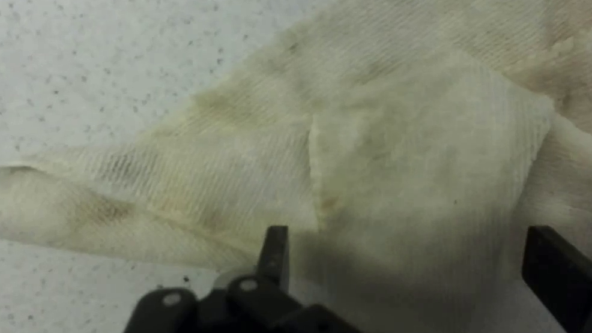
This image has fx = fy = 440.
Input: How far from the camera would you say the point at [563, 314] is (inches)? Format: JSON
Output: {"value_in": 5.0}
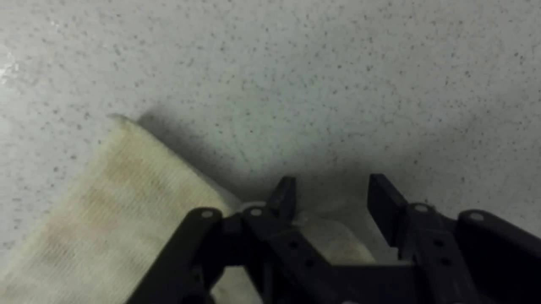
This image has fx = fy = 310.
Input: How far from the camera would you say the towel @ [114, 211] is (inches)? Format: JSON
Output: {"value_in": 5.7}
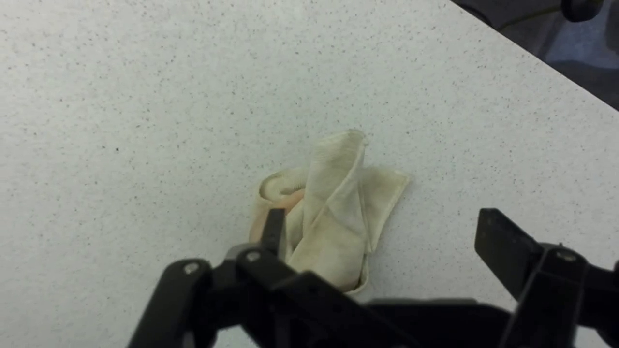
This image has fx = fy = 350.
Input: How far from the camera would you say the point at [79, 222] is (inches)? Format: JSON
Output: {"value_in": 13.1}
